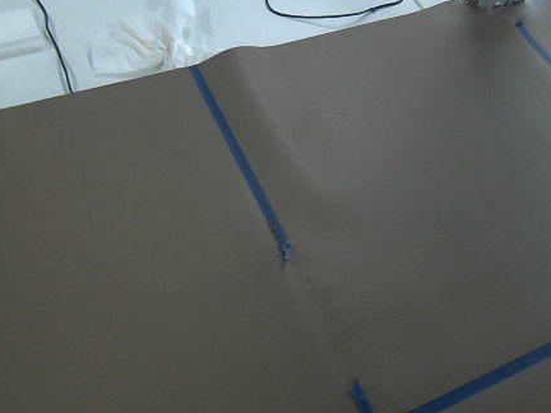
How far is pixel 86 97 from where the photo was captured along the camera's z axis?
1.896ft

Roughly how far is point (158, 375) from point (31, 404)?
9.0 centimetres

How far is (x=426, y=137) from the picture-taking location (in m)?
0.594

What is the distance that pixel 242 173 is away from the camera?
54.8cm

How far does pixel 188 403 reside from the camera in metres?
0.434

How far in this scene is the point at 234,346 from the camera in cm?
46.0

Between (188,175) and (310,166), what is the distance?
115 mm

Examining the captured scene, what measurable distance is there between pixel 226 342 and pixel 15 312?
0.163 m

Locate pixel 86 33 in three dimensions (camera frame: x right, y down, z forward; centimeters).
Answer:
(-24.7, -22.6, 76.9)

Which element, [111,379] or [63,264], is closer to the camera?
[111,379]

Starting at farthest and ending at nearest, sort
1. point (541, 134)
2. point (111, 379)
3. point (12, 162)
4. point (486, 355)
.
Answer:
point (541, 134)
point (12, 162)
point (486, 355)
point (111, 379)

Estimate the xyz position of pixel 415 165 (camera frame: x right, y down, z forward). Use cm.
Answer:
(13.5, -4.0, 57.4)

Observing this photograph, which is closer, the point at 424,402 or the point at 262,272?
the point at 424,402

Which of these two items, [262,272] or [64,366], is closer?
[64,366]

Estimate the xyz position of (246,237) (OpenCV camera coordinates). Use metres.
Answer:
(-0.025, 0.027, 0.512)

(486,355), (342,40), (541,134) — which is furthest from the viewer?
(342,40)

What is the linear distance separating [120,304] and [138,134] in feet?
0.563

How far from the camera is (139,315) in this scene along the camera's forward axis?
1.527 feet

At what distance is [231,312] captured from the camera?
18.67 inches

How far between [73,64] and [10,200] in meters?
0.285

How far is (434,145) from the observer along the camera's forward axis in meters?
0.589

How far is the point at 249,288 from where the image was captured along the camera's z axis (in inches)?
19.16

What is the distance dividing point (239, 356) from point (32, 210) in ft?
0.712
